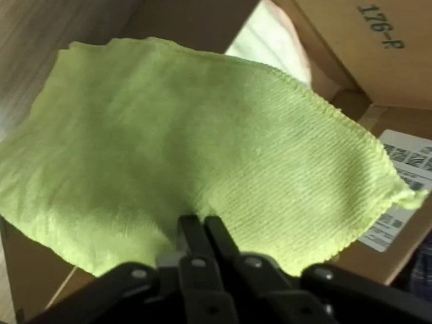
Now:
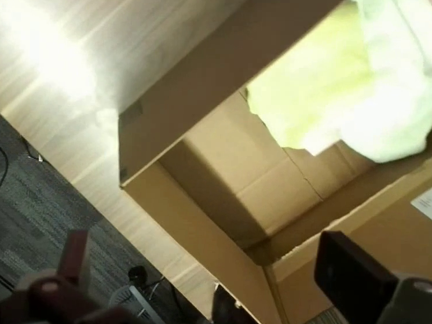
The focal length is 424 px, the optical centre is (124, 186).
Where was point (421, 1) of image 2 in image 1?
[268, 23]
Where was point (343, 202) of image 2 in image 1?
hidden
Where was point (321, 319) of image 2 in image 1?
out of view
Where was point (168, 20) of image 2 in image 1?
[22, 99]
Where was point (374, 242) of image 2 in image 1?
hidden
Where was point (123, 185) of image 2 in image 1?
out of view
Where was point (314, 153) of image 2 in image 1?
hidden
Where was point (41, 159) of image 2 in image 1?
out of view
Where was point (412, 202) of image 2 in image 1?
hidden
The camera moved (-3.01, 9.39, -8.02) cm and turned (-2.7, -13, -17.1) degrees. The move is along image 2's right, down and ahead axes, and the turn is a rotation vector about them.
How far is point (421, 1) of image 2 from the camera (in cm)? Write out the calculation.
In image 1: (268, 23)
Lens distortion: small
Without the rotation = (268, 23) rotated by (2.7, 13, 17.1) degrees = (443, 50)
Parallax in y = 50 - 1 = 49 px
Pixels from centre = 50 - 186 = -136 px
Depth = (focal length * move down - pixels from centre * move ahead) / parallax = (424 * 9.39 - (-136) * (-8.02)) / 49 = (3981.36 - 1090.72) / 49 = 2890.64 / 49 = 59.0 cm
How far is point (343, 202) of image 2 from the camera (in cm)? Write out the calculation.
In image 1: hidden, so can't triangulate
Depth by eye: about 70.2 cm
